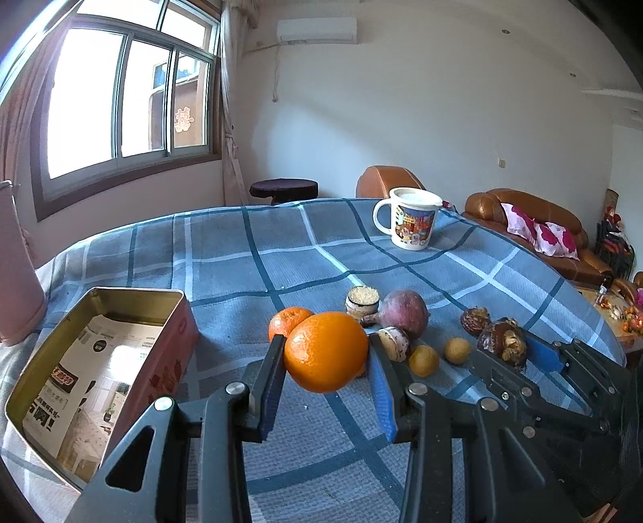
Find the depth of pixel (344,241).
17.2 in
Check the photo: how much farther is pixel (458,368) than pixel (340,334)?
3.5 in
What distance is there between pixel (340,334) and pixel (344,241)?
13.5 in
